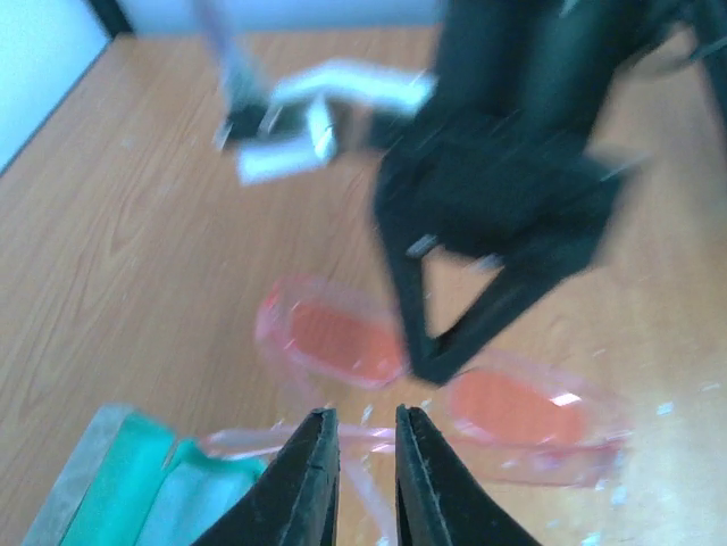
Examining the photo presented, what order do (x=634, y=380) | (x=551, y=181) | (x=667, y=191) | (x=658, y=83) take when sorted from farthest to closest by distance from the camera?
(x=658, y=83) → (x=667, y=191) → (x=634, y=380) → (x=551, y=181)

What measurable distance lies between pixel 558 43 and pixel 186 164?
40.8 centimetres

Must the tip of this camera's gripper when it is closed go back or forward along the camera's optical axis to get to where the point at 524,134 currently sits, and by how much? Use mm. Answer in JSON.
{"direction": "forward", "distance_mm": 25}

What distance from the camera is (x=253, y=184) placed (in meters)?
0.418

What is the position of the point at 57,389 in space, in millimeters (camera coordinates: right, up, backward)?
(-226, -86, -328)

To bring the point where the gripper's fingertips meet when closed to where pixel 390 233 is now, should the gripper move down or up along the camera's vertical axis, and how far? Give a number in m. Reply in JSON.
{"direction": "up", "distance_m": 0.048}

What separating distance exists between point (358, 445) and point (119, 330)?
0.694ft

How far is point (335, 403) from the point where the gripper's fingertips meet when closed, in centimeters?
20.7

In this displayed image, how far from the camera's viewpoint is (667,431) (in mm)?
259

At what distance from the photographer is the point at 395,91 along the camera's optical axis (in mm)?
132

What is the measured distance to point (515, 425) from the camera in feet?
0.893

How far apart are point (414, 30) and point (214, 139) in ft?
0.887

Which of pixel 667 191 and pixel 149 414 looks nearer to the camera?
pixel 149 414

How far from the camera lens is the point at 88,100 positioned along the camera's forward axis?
1.767 feet

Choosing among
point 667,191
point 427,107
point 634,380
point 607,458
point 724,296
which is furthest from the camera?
point 667,191

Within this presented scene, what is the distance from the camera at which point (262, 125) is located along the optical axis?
15.0 centimetres

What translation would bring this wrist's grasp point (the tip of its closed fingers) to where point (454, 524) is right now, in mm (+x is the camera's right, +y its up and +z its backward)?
(10, 5, 42)

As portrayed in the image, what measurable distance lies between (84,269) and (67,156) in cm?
17.3

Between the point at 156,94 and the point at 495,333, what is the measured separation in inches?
20.63

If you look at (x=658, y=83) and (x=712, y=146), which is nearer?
(x=712, y=146)

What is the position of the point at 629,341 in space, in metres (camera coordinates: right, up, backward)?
(0.179, -0.044, -0.291)

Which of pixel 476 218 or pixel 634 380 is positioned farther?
pixel 634 380

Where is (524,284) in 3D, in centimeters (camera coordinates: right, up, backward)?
(5.2, -0.3, -14.0)

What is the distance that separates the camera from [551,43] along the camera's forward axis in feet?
0.367

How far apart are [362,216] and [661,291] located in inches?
9.00

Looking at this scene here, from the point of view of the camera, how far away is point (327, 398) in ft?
0.977

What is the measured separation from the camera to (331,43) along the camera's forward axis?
1.745ft
